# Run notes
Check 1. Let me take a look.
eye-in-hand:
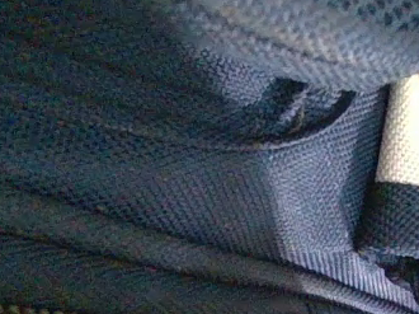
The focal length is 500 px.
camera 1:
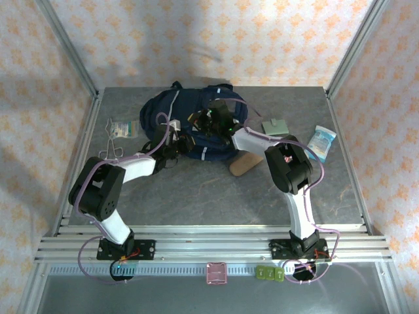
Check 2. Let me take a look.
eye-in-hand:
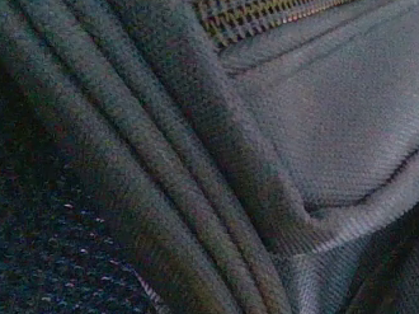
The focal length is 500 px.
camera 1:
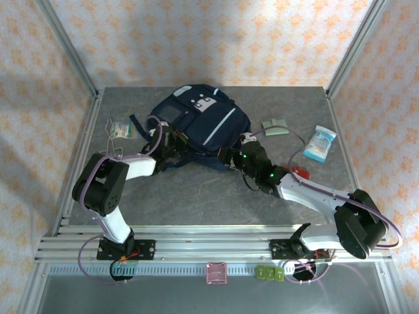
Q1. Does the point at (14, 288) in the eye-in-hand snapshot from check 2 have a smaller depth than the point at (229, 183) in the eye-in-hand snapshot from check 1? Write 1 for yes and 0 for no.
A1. 0

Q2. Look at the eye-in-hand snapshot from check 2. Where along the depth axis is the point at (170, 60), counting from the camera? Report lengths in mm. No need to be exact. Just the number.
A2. 83

